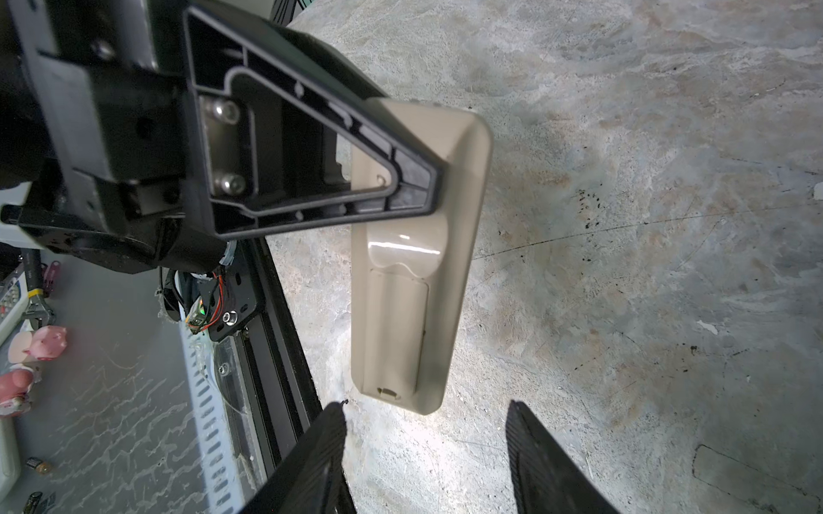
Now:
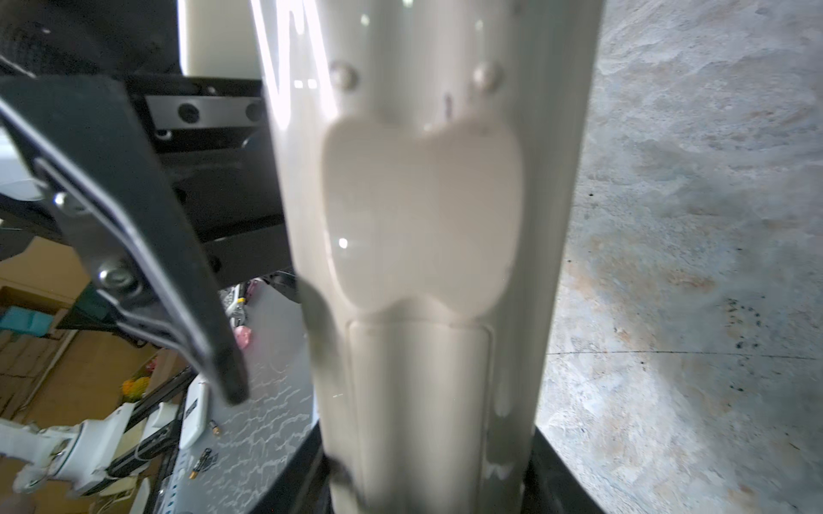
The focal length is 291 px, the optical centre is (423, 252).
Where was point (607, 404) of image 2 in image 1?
[498, 298]
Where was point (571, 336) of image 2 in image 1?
hidden
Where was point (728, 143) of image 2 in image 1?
[574, 53]
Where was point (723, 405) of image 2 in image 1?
[578, 275]
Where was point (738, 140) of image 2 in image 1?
[581, 50]
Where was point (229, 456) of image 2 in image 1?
[75, 489]
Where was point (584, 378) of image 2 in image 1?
[477, 281]
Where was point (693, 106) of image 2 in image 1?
[549, 17]
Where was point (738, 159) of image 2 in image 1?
[583, 68]
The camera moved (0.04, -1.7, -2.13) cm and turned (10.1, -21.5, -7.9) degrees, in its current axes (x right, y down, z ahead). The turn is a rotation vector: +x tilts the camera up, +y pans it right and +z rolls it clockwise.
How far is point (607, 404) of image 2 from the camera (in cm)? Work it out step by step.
In image 1: (498, 298)
Lens distortion: small, but non-square pixels can throw off triangulation
Estimated depth ≈ 21.2 cm
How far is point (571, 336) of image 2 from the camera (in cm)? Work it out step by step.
In image 1: hidden, so can't triangulate
Estimated depth ≈ 24.5 cm
